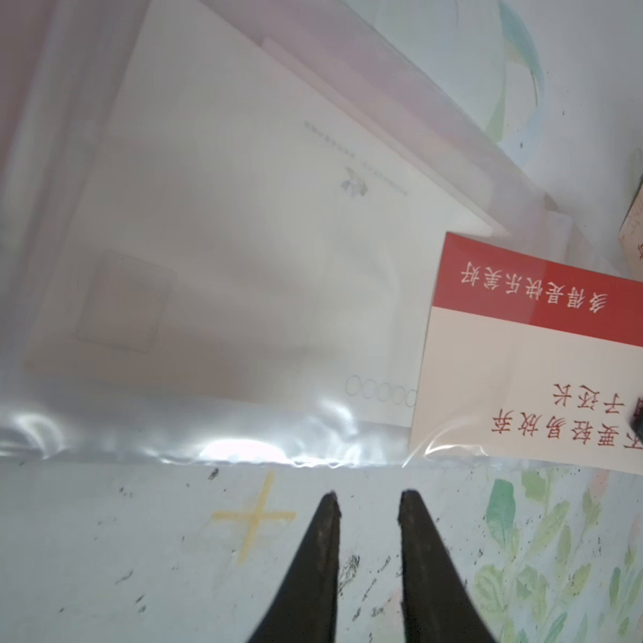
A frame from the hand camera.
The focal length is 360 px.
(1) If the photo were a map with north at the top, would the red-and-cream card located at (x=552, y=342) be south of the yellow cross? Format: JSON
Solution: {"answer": "no"}
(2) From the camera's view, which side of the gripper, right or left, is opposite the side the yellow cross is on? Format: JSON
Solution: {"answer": "right"}
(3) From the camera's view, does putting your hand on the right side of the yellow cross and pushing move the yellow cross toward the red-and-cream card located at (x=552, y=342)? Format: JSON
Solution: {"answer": "no"}
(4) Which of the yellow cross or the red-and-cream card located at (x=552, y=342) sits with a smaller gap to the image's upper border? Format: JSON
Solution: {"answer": "the red-and-cream card"}
